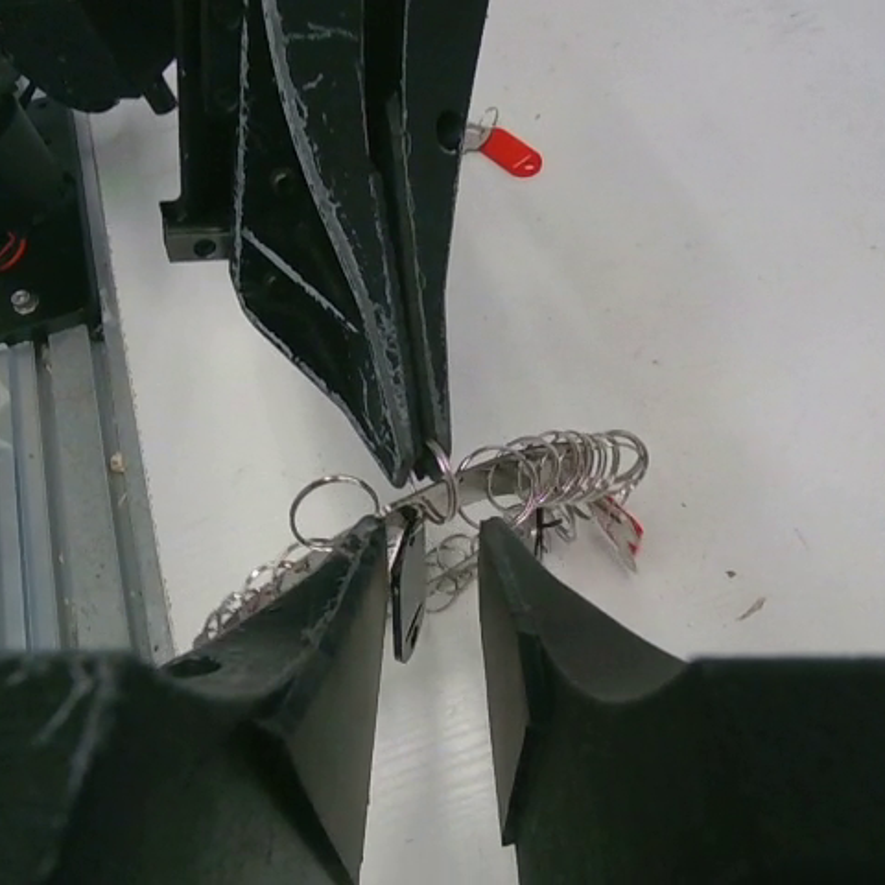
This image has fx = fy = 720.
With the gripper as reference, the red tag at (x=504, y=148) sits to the right.
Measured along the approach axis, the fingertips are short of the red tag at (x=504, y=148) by 33 cm.
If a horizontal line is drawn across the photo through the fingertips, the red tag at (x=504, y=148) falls above it.
